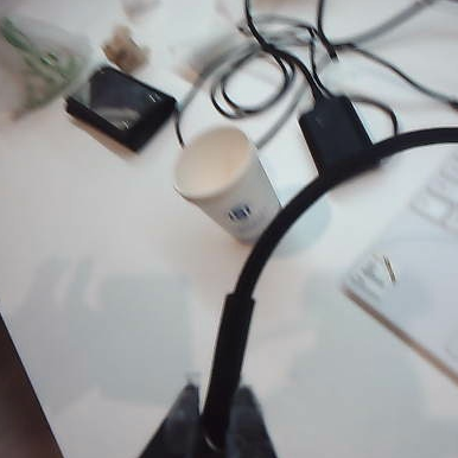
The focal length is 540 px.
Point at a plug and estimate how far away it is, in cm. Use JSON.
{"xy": [334, 131], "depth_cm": 50.1}
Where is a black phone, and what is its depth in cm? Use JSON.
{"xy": [114, 103], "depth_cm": 68.1}
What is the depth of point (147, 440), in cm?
42.4
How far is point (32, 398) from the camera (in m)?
1.45
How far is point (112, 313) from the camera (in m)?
0.51
